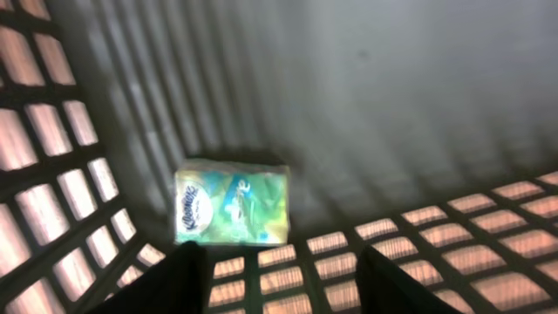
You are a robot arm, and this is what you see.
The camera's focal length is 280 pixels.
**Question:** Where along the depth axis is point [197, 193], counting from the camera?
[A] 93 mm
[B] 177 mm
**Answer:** B

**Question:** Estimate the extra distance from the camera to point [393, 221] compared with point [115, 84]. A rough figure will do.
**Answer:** 28 mm

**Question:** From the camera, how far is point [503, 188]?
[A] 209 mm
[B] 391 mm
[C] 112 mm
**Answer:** A

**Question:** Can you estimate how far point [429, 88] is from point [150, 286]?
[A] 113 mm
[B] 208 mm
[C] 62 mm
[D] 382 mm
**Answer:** B

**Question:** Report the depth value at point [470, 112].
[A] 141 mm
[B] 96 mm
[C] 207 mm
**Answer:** C

